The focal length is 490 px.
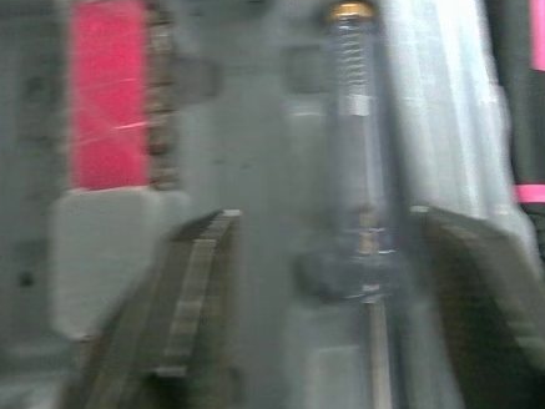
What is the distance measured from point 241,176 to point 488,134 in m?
0.058

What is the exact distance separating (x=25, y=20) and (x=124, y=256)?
0.067 m

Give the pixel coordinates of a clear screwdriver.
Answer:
(359, 145)

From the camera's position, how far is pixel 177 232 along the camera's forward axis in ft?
0.255

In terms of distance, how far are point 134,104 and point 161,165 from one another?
16 millimetres

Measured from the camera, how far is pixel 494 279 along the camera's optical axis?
64 mm

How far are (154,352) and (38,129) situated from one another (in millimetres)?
85

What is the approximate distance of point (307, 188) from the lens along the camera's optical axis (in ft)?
0.381

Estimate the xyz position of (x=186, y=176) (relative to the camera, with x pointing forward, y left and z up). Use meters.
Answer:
(0.118, 0.021, 0.007)

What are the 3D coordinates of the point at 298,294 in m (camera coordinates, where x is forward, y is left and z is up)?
(0.116, -0.006, -0.021)

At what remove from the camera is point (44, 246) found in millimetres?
116

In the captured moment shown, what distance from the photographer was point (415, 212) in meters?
0.108

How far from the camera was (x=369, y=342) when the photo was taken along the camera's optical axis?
0.109m

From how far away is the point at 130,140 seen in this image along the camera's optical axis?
112mm

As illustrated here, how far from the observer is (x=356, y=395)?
0.352ft
